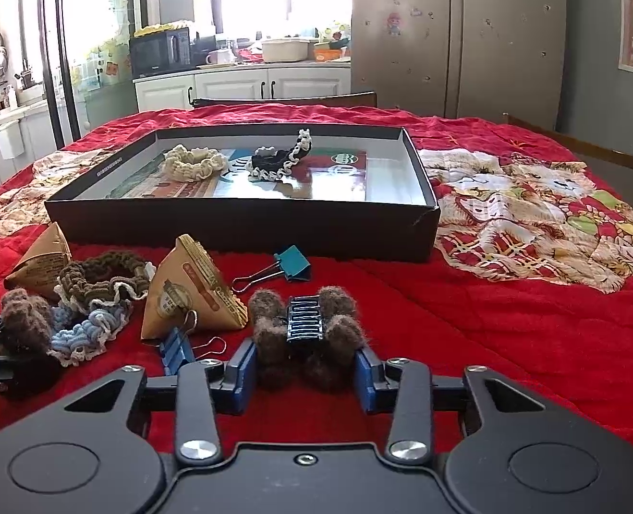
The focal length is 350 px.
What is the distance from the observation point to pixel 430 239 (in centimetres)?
22.4

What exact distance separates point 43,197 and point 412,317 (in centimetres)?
45.2

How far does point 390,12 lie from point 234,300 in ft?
4.588

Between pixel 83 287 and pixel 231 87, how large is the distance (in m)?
1.893

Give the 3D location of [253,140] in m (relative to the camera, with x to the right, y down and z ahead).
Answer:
(-0.076, -0.142, 0.415)

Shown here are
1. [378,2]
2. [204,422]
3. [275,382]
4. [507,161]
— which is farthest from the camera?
[378,2]

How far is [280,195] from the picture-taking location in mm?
312

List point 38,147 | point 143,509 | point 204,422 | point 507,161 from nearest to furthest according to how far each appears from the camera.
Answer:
point 143,509 < point 204,422 < point 507,161 < point 38,147

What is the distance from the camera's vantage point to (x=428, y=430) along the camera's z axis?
63 mm

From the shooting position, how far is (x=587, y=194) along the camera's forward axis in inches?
13.35

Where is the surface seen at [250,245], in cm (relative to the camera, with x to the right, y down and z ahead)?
(-4.5, -0.8, 24.3)

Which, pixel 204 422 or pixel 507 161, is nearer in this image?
pixel 204 422

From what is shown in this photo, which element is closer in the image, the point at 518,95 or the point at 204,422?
the point at 204,422

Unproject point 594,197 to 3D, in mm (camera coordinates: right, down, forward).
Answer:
(340, -73, 335)

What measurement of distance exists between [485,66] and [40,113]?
2728mm

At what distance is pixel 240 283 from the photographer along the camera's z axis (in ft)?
0.718

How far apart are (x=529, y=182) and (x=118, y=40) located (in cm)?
243.3

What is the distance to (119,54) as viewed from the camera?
1.797m

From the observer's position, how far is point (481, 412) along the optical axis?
65 millimetres

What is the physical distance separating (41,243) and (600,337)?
1.215ft

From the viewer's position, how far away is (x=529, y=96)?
3.868ft

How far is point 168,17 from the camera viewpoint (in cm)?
190.3

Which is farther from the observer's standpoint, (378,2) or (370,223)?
(378,2)
